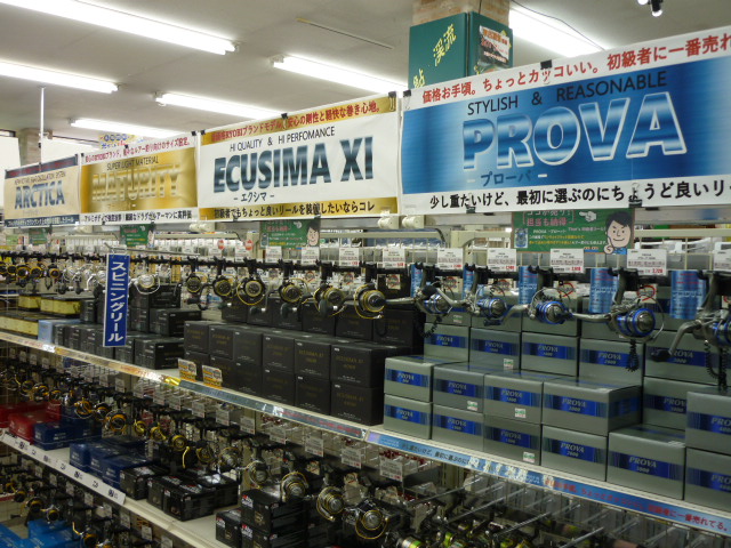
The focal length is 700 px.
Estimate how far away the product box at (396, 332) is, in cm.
193.3
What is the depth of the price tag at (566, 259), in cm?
136.2
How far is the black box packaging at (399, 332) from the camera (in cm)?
193.3
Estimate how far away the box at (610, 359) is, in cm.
141.6
